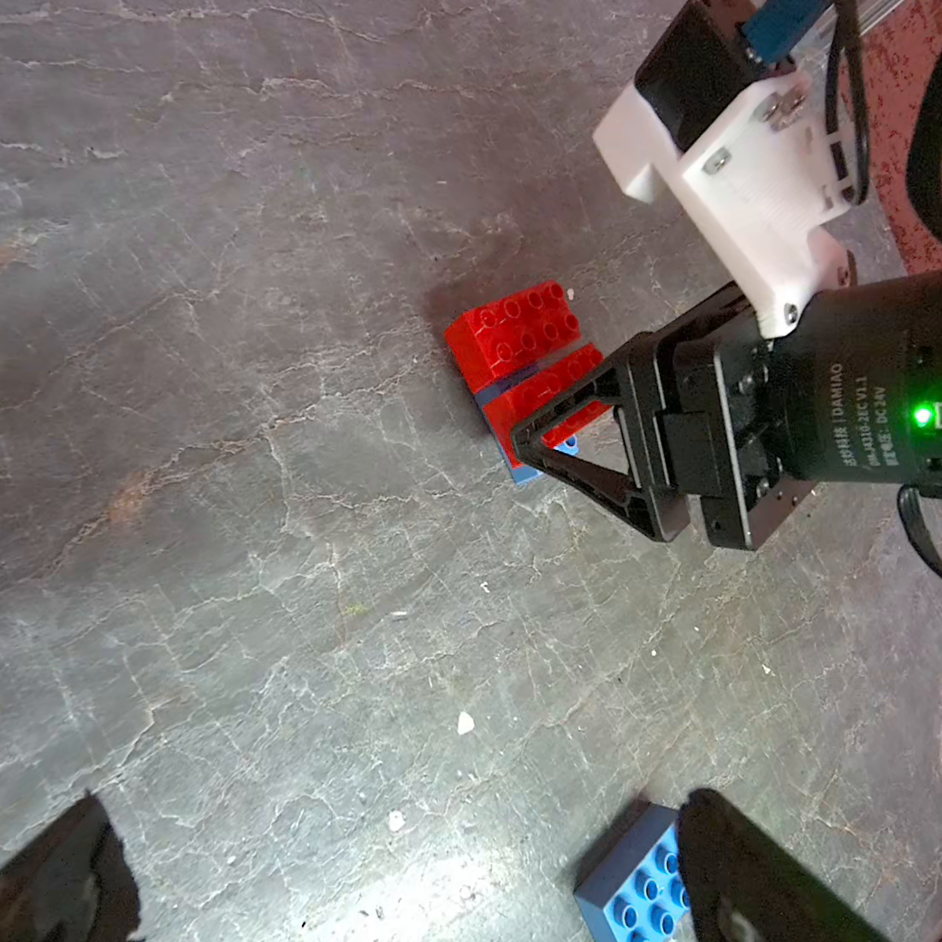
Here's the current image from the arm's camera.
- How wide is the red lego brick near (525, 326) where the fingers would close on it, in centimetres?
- Somewhere near 3.2 cm.
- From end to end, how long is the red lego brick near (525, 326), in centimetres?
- 6.3 cm or so.
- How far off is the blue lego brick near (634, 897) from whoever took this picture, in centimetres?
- Looks like 25.8 cm.
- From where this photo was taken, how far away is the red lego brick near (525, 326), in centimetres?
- 27.9 cm, roughly.
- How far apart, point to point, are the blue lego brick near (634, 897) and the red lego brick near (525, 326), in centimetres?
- About 24.9 cm apart.
